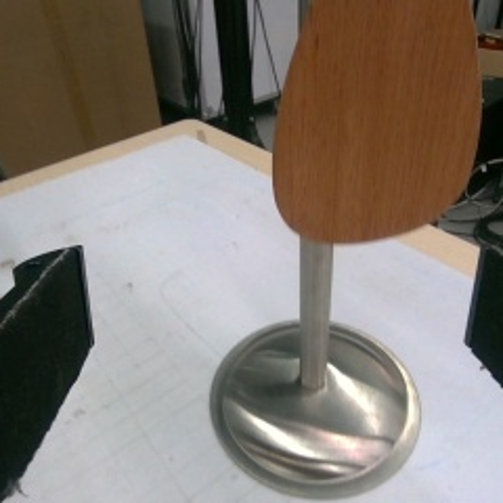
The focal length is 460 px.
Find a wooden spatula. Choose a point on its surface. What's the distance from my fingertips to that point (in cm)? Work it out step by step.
Where the fingertips would meet: pixel (266, 277), depth: about 11.2 cm
Wooden spatula: pixel (380, 107), depth: about 15.3 cm
Forward = object depth - fingertip depth = 15.3 - 11.2 = 4.1 cm
Right of the fingertips: about 4.2 cm
Down from the fingertips: about -5.5 cm
Straight-line distance = sqrt(forward^2 + right^2 + down^2) = sqrt(4.1^2 + 4.2^2 + (-5.5)^2) = 8.0 cm
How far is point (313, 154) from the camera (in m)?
0.160
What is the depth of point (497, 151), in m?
1.665
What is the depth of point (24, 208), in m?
0.612
